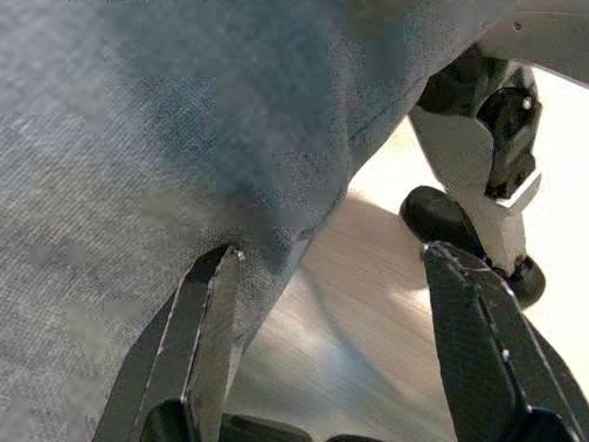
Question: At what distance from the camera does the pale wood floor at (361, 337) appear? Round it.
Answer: 0.60 m

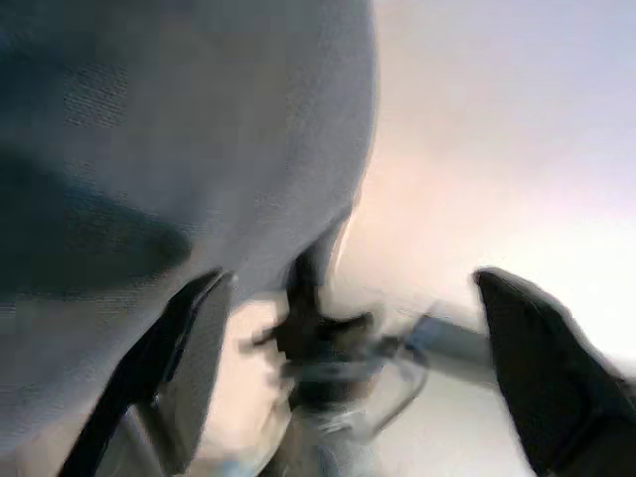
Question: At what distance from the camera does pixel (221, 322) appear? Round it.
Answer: 0.10 m

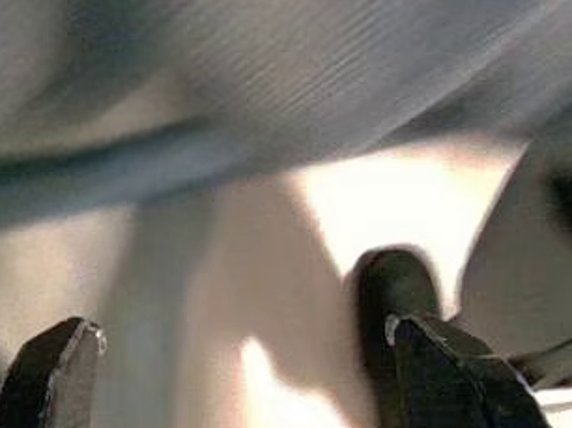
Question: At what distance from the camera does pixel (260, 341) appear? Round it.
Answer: 0.64 m

